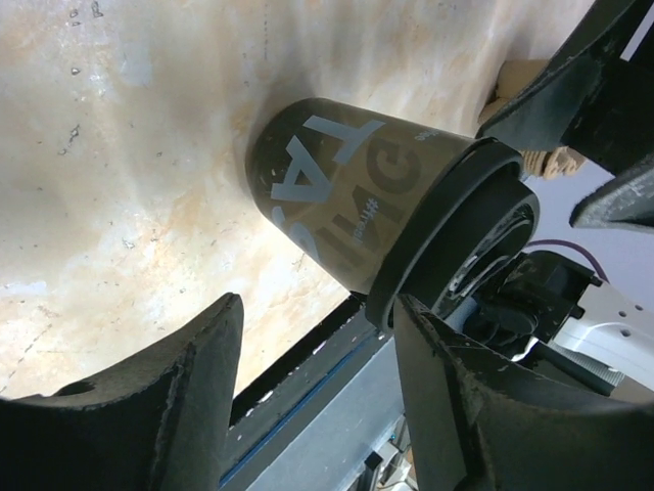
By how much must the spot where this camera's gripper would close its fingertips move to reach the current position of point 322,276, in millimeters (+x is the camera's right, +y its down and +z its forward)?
(0, 4, 184)

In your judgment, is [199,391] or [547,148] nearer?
[199,391]

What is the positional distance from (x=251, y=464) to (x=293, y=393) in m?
0.07

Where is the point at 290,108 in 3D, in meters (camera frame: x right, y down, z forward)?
(-0.018, -0.065, 0.210)

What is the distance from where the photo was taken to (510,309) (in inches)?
17.82

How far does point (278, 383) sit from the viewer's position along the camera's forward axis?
36.8 centimetres

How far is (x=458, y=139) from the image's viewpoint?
6.48 inches

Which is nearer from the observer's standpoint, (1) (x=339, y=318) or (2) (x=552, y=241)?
(1) (x=339, y=318)

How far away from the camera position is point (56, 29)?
124 mm

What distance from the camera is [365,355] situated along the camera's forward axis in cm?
49.3

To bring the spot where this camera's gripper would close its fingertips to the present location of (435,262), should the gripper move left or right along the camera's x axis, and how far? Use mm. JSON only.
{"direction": "right", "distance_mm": 41}

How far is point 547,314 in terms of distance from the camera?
439 mm

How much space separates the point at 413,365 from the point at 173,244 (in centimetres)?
12.8

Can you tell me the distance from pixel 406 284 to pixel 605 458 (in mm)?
113

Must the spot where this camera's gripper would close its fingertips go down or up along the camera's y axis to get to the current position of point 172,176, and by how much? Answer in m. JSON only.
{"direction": "up", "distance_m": 0.048}

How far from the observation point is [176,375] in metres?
0.08

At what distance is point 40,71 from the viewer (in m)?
0.13

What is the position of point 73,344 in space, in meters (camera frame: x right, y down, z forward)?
(-0.108, 0.042, 0.184)

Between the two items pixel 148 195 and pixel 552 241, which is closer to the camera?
pixel 148 195

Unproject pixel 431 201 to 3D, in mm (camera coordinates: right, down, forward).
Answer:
(35, -15, 150)

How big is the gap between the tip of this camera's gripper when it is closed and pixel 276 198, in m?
0.07

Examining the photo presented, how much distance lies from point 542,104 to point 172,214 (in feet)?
0.60

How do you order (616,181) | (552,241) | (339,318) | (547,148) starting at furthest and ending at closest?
(552,241) → (339,318) → (547,148) → (616,181)

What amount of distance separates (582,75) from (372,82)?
0.11m

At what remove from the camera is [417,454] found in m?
0.11

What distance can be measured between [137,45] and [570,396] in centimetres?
15.4

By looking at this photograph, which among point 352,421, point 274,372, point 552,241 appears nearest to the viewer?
point 274,372
